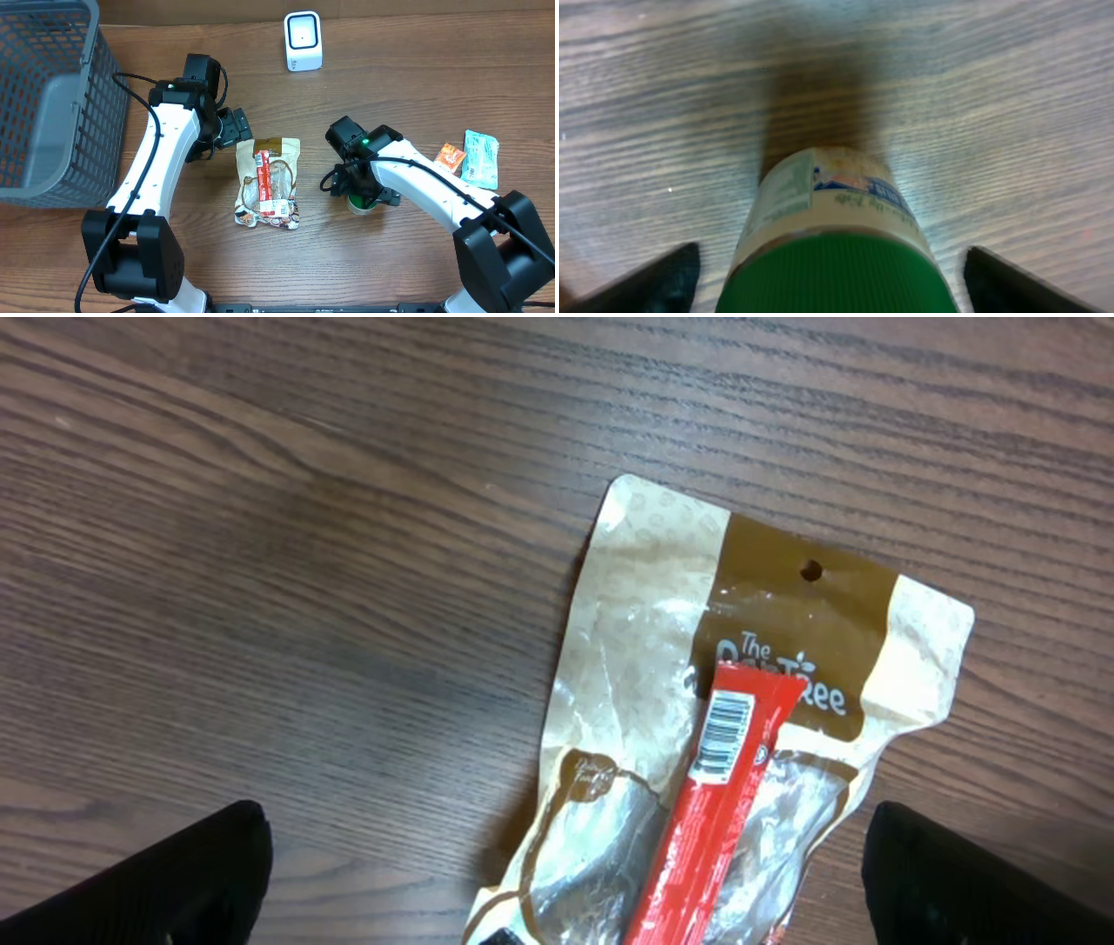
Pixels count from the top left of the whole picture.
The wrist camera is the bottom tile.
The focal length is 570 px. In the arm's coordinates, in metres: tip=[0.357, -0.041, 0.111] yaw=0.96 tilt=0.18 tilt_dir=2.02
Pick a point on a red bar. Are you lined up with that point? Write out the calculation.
Red bar: pixel (722, 788)
Where the gripper would land: (529, 628)
Error right in the image ≈ 0.067 m
Error up in the image ≈ -0.050 m
Image right, in the arm's axes = (cos(yaw), sin(yaw)) = (cos(0.96), sin(0.96)) = (0.574, 0.819)
Image up, in the arm's axes = (-sin(yaw), cos(yaw)) = (-0.819, 0.574)
Move = error right × image right + error up × image up = 0.067 × (0.574, 0.819) + (-0.050) × (-0.819, 0.574) = (0.079, 0.026) m
Goal = tip + move = (0.357, -0.041) + (0.079, 0.026) = (0.436, -0.015) m
Length of the move = √(0.079² + 0.026²) = 0.083 m
Lined up (within 0.02 m)? 0.083 ≥ 0.02, so no
